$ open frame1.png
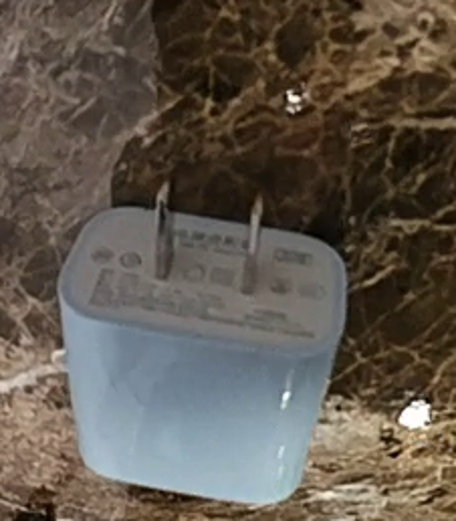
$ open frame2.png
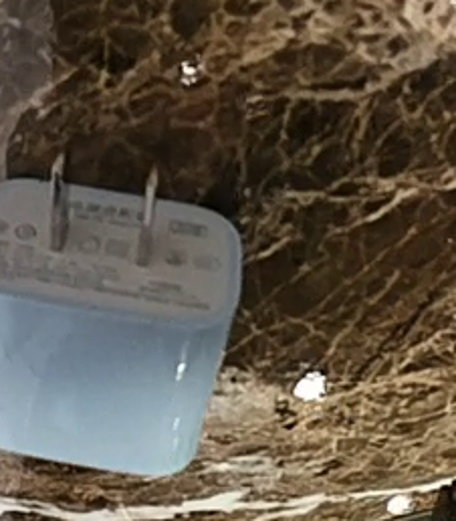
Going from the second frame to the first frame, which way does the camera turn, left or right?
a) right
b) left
b) left
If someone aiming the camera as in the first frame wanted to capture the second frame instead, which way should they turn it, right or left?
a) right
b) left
a) right
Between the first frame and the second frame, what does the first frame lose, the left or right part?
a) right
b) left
a) right
